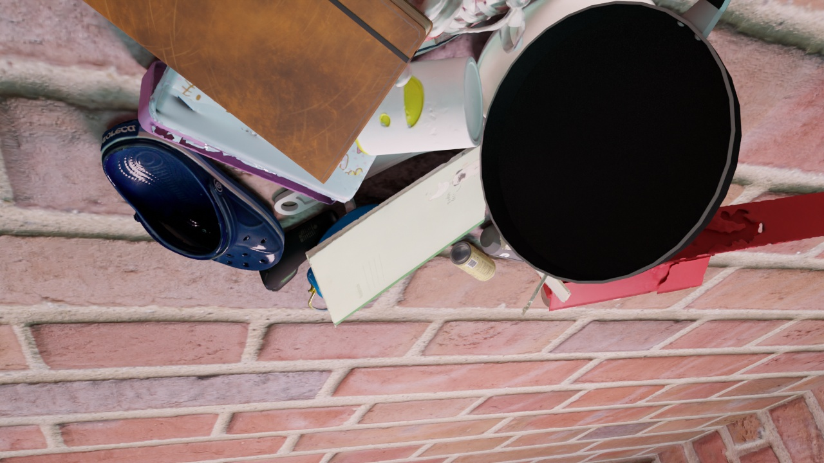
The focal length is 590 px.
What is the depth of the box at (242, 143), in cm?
54.8
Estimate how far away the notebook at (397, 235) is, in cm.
71.1
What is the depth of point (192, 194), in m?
0.590
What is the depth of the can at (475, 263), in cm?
88.4
